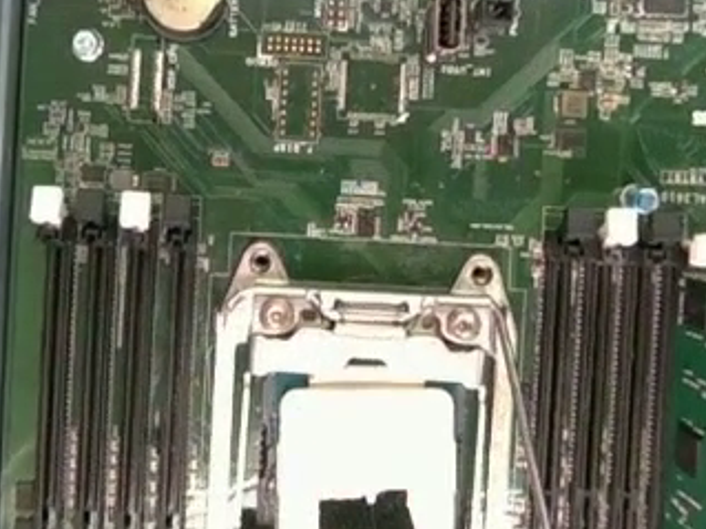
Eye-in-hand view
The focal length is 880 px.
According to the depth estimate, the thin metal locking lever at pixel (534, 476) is 0.23 m from the camera.
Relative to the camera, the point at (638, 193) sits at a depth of 0.22 m.
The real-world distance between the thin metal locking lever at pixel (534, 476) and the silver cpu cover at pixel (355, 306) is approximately 0.06 m.
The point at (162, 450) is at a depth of 0.22 m.
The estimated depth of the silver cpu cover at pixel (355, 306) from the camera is 0.22 m.
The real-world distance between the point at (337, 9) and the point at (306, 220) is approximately 0.05 m.
